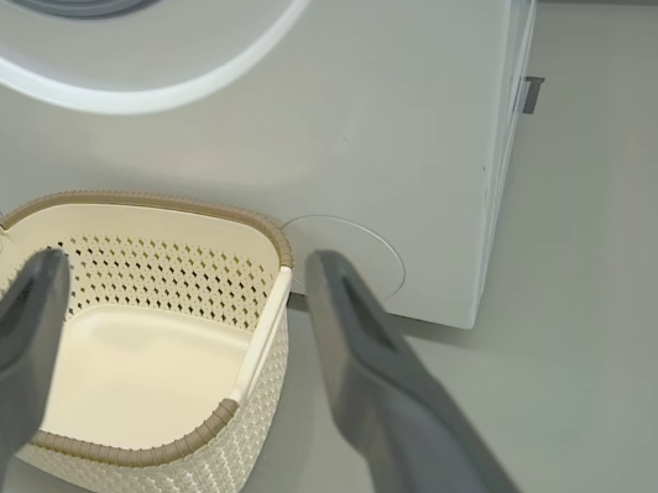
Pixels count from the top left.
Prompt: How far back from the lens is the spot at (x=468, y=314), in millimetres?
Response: 531 millimetres

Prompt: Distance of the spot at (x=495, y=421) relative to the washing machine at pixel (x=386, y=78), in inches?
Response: 10.5 inches

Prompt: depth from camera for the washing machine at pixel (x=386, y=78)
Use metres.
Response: 0.397 metres

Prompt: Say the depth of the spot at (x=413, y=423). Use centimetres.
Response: 8.2 centimetres

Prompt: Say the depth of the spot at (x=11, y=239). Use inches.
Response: 20.1 inches

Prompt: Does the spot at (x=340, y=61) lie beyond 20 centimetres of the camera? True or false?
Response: true

